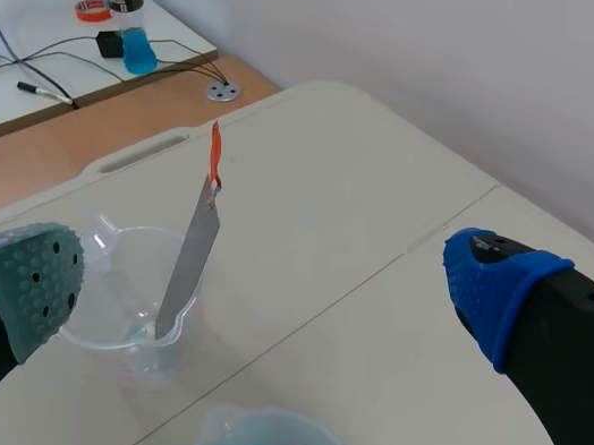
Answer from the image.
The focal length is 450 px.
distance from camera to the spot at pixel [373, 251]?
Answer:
40.2 centimetres
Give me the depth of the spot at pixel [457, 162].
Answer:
48.6 centimetres
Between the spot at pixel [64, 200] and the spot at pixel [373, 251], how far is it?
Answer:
30.0 centimetres
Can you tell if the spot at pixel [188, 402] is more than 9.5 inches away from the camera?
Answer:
yes
